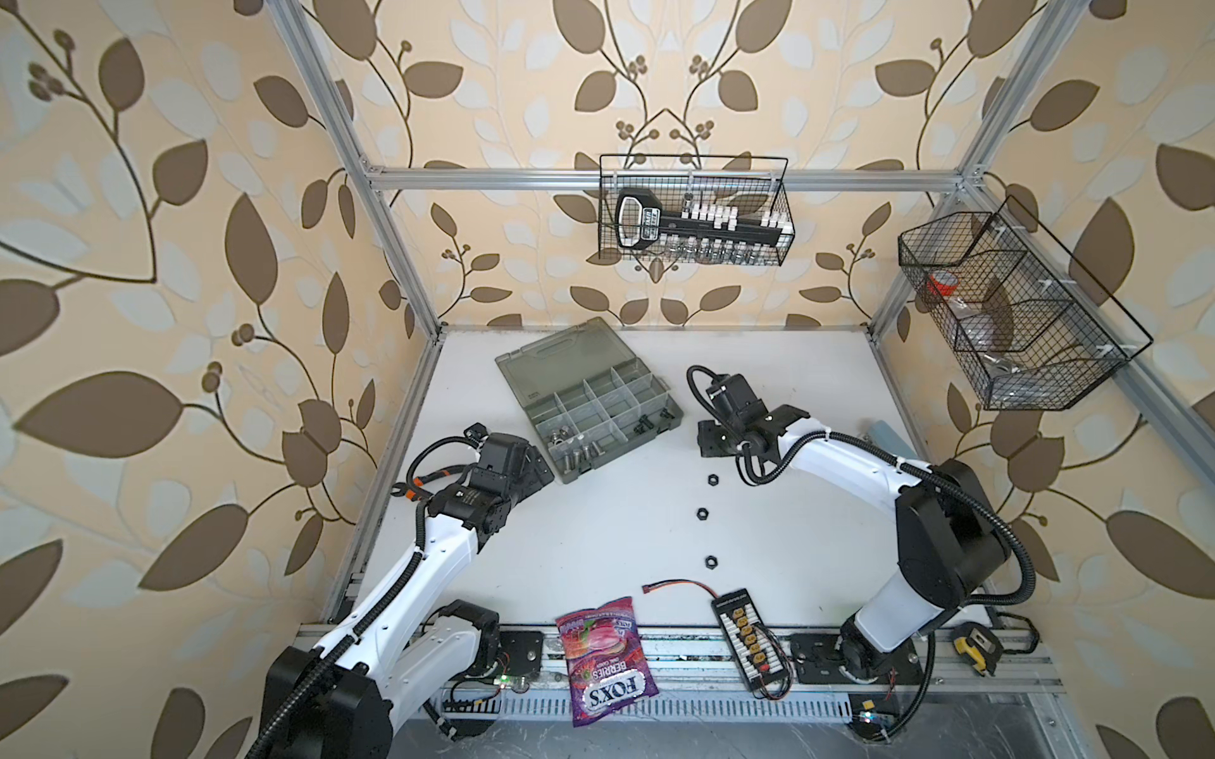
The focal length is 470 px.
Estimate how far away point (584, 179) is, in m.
0.914
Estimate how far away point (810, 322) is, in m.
1.249
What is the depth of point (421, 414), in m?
1.070
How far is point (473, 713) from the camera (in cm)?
73.6
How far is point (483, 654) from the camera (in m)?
0.669
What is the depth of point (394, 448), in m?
1.063
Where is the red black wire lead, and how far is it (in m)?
(646, 588), 0.822 m
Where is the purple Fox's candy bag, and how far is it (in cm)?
(611, 670), 71.8 cm
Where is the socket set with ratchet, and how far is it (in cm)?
(695, 231), 85.2 cm
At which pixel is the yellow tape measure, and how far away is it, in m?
(967, 639), 0.746 m
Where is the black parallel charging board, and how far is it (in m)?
(742, 629), 0.765 m
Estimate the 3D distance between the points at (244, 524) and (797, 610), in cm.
87.8
